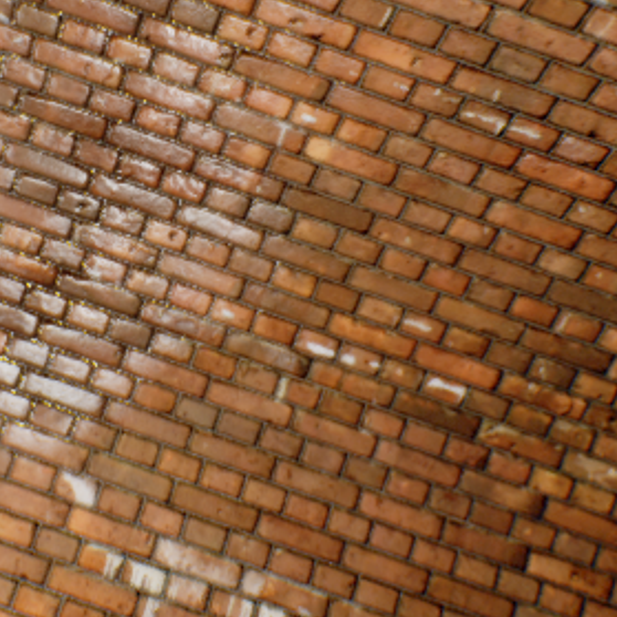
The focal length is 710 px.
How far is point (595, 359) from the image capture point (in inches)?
109

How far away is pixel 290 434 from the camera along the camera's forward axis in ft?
8.75

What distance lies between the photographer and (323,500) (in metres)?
2.72

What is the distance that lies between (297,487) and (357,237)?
90cm

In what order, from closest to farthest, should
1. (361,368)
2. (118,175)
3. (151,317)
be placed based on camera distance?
(118,175), (151,317), (361,368)

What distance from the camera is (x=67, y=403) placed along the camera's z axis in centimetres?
246

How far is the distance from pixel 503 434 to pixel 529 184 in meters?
0.91

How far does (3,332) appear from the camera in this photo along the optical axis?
93.5 inches

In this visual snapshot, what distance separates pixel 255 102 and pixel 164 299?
29.8 inches

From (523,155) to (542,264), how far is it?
40 centimetres

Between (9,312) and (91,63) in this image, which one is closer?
(91,63)

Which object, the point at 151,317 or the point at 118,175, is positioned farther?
the point at 151,317

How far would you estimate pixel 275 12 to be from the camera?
6.63 ft

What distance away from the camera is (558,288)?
104 inches

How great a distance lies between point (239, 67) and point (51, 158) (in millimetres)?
704

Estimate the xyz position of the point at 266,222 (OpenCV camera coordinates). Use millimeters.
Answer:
(-151, -297, 2416)

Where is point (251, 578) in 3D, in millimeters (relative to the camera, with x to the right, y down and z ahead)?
(-231, 893, 2655)

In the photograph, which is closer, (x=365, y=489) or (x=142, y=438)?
(x=142, y=438)

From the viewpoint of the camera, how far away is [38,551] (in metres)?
2.45

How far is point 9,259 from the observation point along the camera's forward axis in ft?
7.63

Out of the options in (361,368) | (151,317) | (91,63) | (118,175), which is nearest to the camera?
(91,63)

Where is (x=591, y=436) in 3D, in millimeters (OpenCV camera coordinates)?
(929, 401, 2878)

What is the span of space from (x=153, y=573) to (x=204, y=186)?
1321mm
